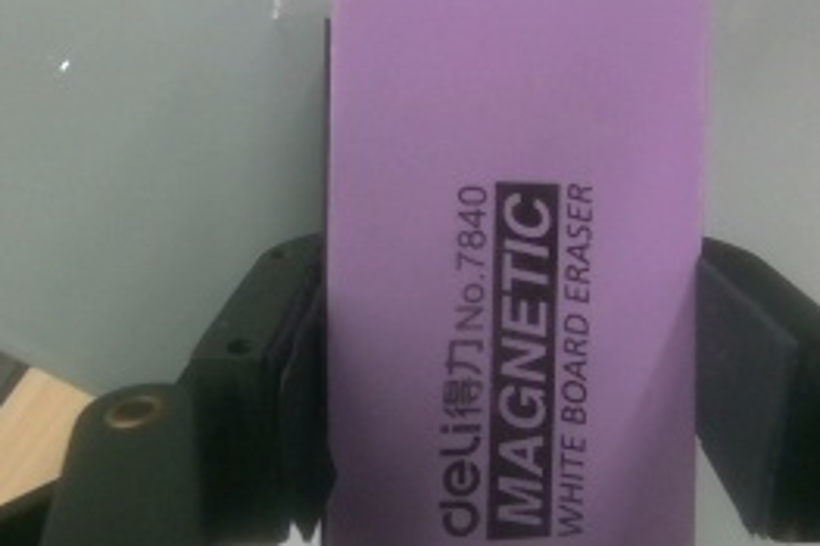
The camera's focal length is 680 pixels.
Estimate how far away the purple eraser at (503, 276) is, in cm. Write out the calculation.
Real span ≈ 4.4 cm
Edges: (327, 273), (689, 280)
Apparent span = √((689 - 327)² + (280 - 273)²) = 362 px
Depth = focal length · real span / apparent span = 680 · 4.4 / 362 = 8.3 cm
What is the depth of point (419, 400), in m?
0.078
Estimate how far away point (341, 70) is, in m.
0.079
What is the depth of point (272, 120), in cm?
11.2
